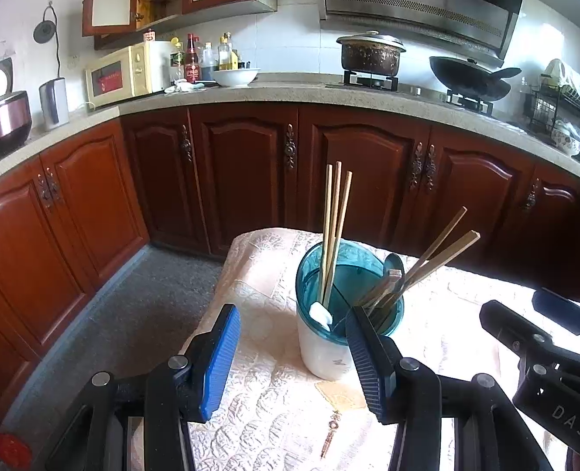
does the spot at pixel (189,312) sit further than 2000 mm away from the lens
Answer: No.
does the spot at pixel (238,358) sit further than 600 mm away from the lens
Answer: No.
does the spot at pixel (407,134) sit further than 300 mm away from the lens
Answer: Yes.
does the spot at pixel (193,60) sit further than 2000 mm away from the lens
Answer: No.
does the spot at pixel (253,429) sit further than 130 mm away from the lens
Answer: Yes.
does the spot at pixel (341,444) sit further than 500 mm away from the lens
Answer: No.
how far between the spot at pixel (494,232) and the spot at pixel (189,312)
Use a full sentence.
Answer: A straight line from the spot at pixel (494,232) to the spot at pixel (189,312) would be 1223 mm long.
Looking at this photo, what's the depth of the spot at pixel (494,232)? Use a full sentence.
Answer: The distance between the lens and the spot at pixel (494,232) is 747 mm.
